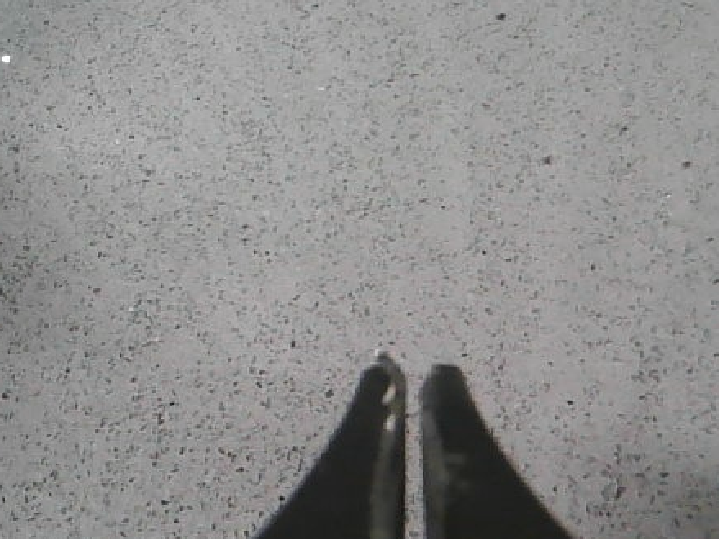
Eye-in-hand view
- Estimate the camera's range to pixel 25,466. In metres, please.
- 0.335 metres
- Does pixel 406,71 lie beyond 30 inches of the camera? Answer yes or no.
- no
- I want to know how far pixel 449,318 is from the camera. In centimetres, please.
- 33.0 centimetres
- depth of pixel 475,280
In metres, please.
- 0.335 metres
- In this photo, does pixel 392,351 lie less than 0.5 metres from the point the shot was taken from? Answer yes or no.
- yes
